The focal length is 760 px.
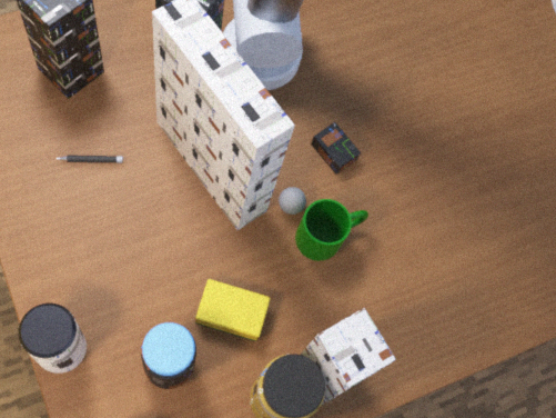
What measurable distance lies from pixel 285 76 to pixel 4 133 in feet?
1.379

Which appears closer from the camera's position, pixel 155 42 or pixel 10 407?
pixel 155 42

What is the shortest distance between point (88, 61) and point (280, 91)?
0.291m

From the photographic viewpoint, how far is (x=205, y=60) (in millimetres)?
871

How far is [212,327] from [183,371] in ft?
0.404

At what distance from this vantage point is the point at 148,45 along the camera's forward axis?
46.79 inches

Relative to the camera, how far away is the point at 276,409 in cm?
88.2

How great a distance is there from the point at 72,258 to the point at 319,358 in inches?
14.89

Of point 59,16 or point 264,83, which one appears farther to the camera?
point 264,83

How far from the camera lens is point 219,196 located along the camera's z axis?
107.9 cm

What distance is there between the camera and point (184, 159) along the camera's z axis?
3.698ft

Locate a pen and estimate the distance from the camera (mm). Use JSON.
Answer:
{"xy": [93, 159], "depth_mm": 1100}

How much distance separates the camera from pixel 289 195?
3.570 feet

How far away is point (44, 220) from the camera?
106.9 cm

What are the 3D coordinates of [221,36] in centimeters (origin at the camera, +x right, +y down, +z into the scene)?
(-6.6, -20.0, 88.5)

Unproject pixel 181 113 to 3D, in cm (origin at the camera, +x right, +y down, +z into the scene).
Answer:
(-12.8, -12.6, 101.3)

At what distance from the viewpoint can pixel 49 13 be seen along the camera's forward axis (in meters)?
0.969
